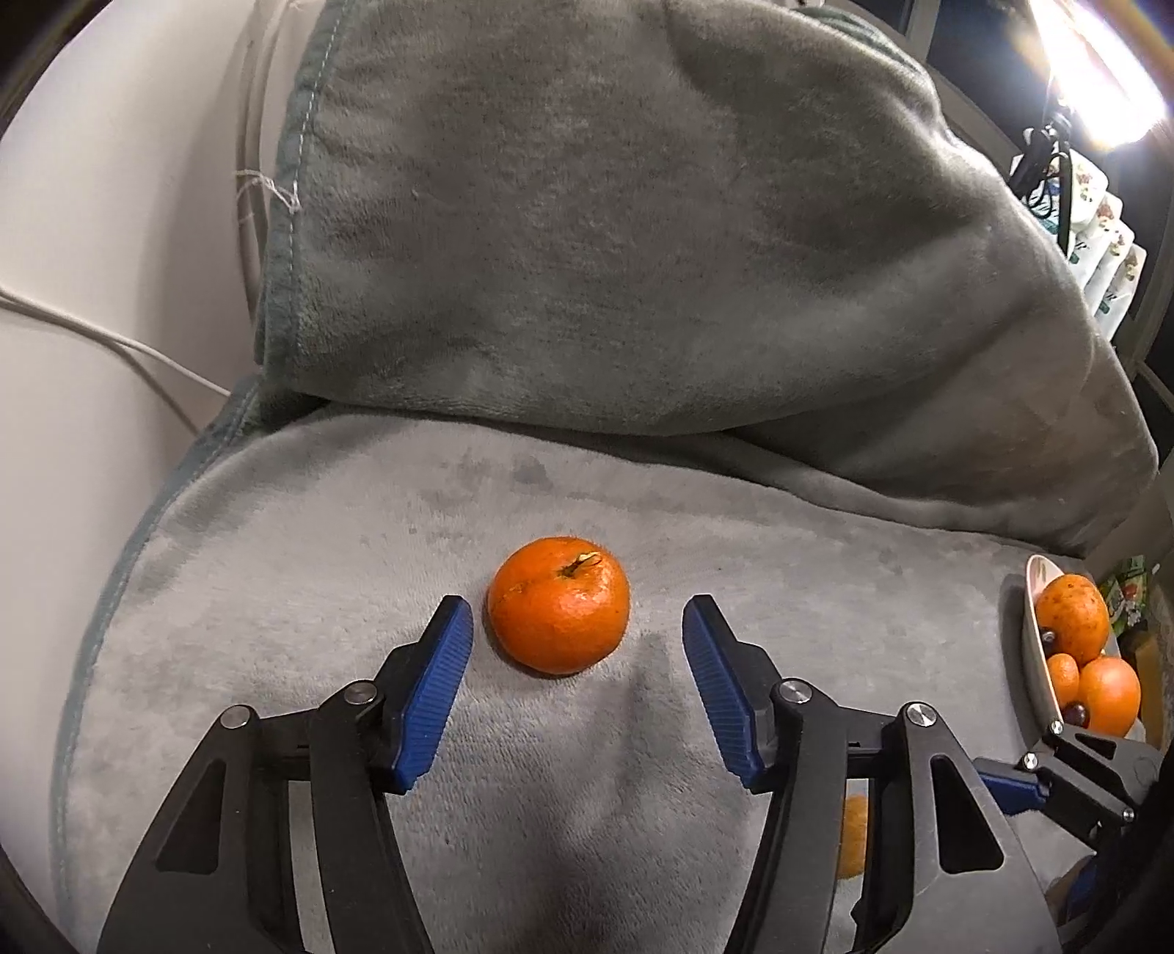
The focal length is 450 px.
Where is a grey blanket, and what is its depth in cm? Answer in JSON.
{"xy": [293, 586], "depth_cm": 12.0}
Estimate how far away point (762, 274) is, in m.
0.139
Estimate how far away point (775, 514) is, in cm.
19.5
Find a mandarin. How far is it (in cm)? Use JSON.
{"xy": [558, 615], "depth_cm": 11.3}
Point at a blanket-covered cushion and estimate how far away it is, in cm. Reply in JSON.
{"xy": [660, 221], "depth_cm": 13.2}
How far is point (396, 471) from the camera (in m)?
0.161
